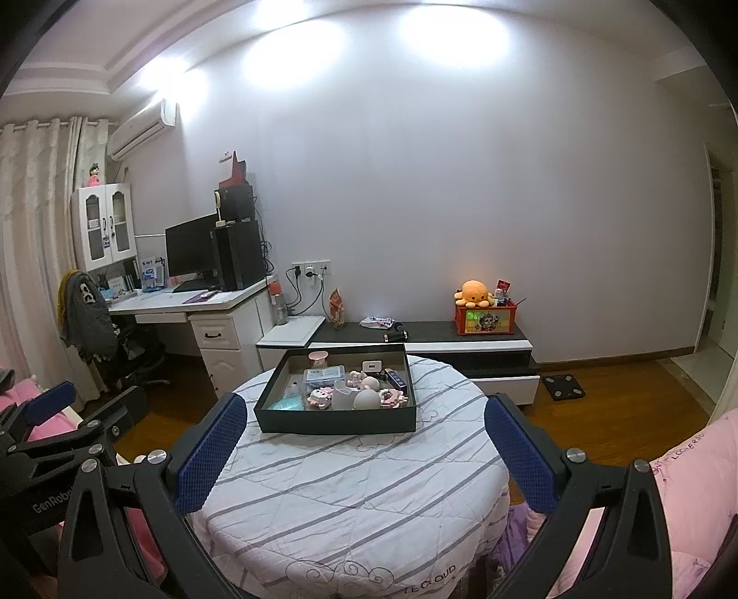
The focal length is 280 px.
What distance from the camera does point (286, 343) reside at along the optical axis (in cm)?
149.0

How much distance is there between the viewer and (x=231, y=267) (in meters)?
1.42

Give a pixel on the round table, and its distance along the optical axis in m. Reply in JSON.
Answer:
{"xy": [351, 498], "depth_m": 0.330}

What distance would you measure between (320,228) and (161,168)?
1.52 meters

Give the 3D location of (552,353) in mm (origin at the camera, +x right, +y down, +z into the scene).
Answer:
(1285, 253, 1620)

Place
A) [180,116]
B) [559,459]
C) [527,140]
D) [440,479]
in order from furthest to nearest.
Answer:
[180,116], [527,140], [440,479], [559,459]

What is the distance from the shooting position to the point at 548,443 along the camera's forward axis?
0.241 feet

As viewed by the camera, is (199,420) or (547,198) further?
(199,420)

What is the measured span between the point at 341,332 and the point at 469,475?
132.2 cm

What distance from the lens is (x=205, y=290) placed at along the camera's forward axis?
1562mm

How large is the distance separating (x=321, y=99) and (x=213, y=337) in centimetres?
151.4

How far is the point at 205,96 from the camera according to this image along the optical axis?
1376 mm

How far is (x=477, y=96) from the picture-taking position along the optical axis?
3.907 ft

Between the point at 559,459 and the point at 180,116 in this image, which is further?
the point at 180,116

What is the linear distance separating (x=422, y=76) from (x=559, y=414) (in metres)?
2.10

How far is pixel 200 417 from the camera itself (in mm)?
1502

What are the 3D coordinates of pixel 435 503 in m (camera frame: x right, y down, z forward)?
(0.094, 0.245, 0.305)

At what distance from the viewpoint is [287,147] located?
1457mm
